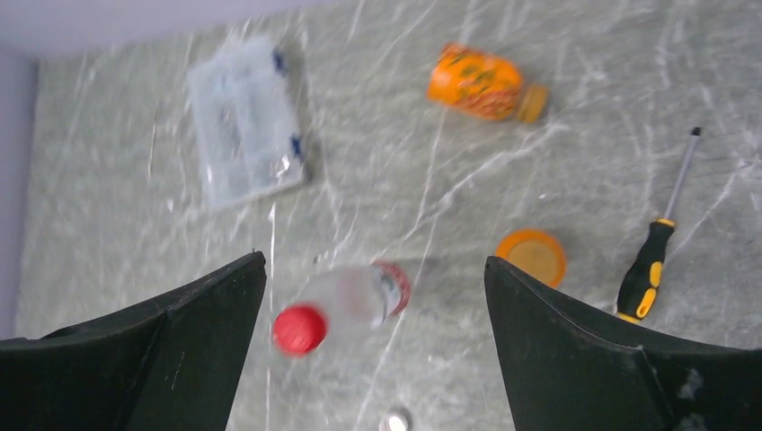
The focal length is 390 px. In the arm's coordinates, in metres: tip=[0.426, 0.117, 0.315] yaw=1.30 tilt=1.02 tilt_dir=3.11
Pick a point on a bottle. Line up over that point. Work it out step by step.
Bottle: at (355, 294)
Spot straight below the gripper: (481, 258)
Error right in the picture ≈ -0.075 m
Error up in the picture ≈ -0.027 m
Picture right, in the arm's axes = (cos(yaw), sin(yaw)) = (cos(1.30), sin(1.30)) = (0.267, 0.964)
Picture up, in the arm's axes = (-sin(yaw), cos(yaw)) = (-0.964, 0.267)
Move = error right * picture right + error up * picture up = -0.075 * (0.267, 0.964) + (-0.027) * (-0.964, 0.267) = (0.006, -0.080) m
Target = tip + move = (0.426, 0.117) + (0.006, -0.080) = (0.432, 0.037) m
Distance to move = sqrt(0.006^2 + (-0.080)^2) = 0.080 m
Lined up before the move (within 0.02 m)? 0.080 >= 0.02, so no
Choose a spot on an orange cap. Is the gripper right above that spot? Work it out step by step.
Orange cap: at (532, 256)
Spot straight below the gripper: (481, 258)
Error right in the picture ≈ 0.055 m
Error up in the picture ≈ 0.003 m
Picture right, in the arm's axes = (cos(yaw), sin(yaw)) = (cos(1.30), sin(1.30)) = (0.267, 0.964)
Picture up, in the arm's axes = (-sin(yaw), cos(yaw)) = (-0.964, 0.267)
Move = error right * picture right + error up * picture up = 0.055 * (0.267, 0.964) + 0.003 * (-0.964, 0.267) = (0.012, 0.054) m
Target = tip + move = (0.426, 0.117) + (0.012, 0.054) = (0.438, 0.171) m
Distance to move = sqrt(0.012^2 + 0.054^2) = 0.055 m
Lined up (within 0.02 m)? 0.055 >= 0.02, so no
